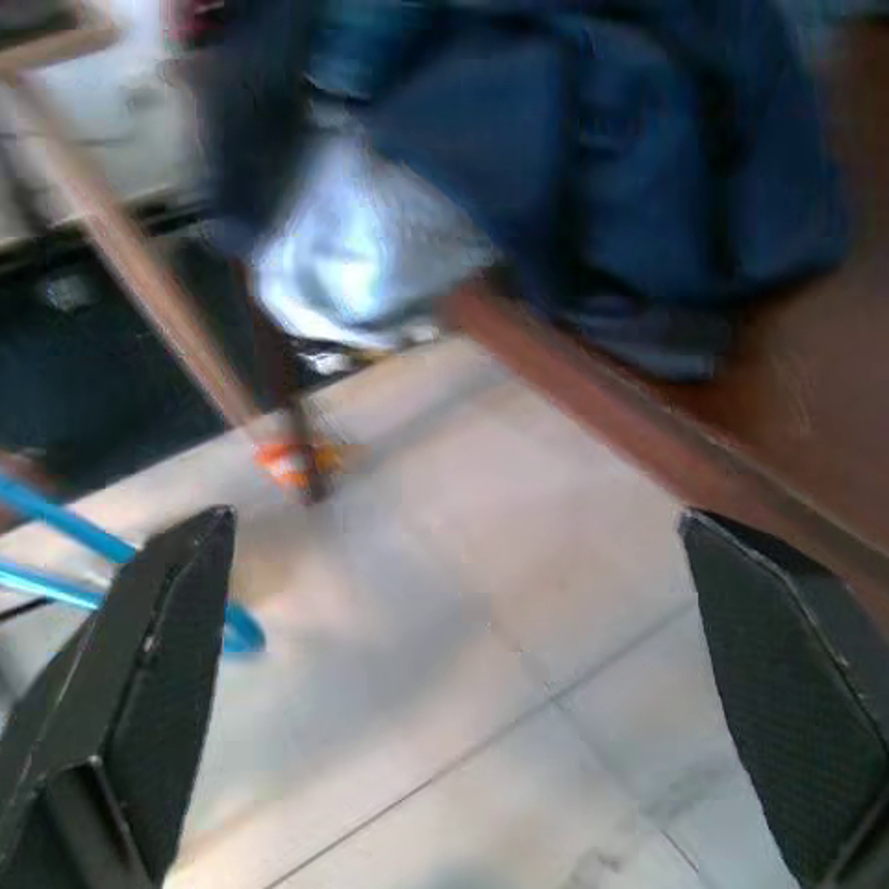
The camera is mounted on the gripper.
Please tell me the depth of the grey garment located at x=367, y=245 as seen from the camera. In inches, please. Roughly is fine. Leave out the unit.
13

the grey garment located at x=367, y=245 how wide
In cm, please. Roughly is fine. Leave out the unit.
9

